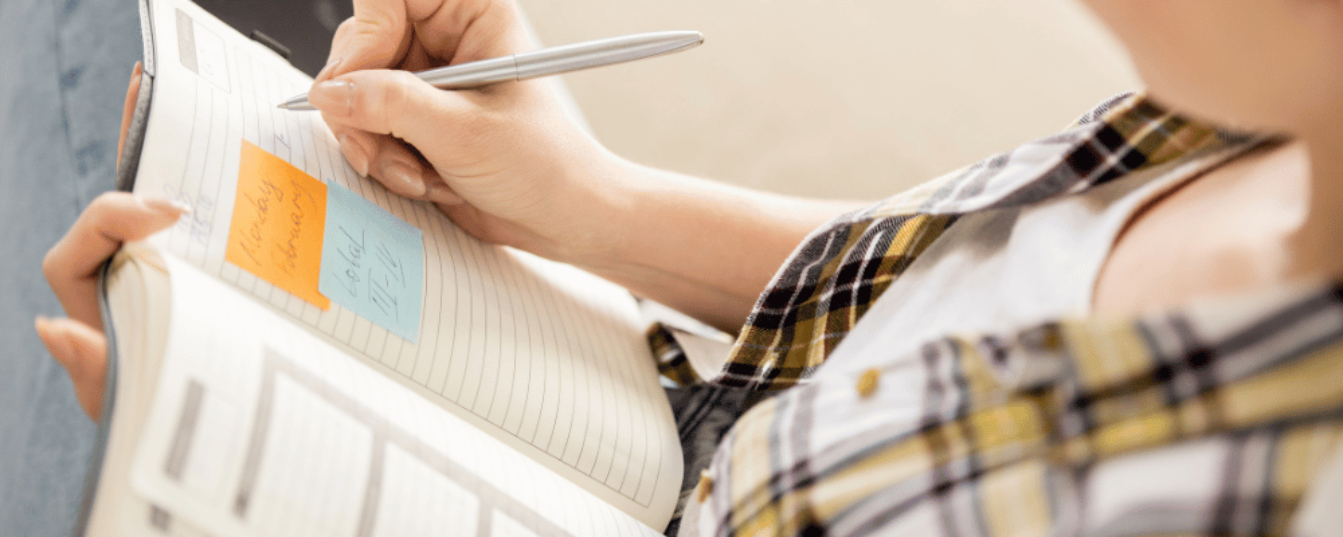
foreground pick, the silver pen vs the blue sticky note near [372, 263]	The blue sticky note.
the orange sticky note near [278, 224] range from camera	0.261 metres.
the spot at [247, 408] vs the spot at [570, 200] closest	The spot at [247, 408].
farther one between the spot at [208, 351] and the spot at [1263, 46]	The spot at [208, 351].
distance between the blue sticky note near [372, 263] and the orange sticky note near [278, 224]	0.030 metres.
